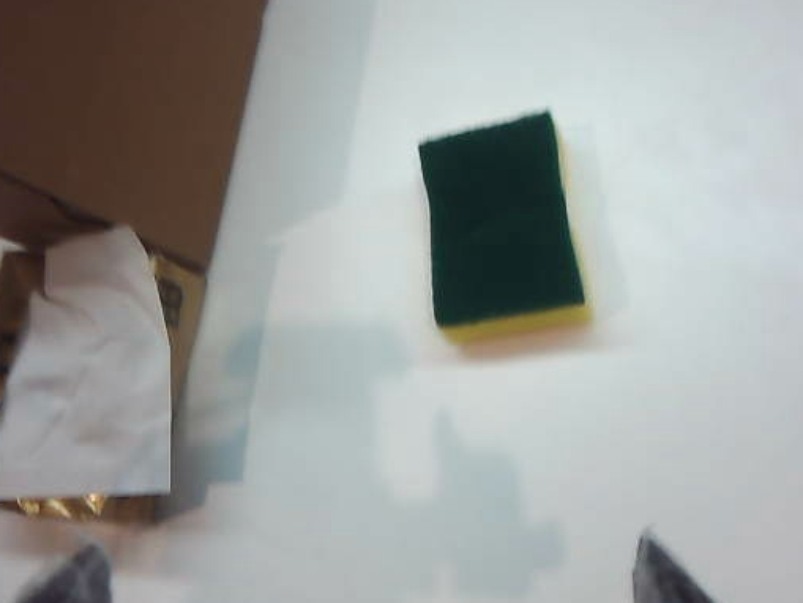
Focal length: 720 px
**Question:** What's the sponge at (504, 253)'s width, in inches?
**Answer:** Around 2.6 inches across.

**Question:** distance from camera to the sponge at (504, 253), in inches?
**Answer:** Around 13.1 inches.

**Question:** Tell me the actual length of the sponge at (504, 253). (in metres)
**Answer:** I'd say 0.103 metres.

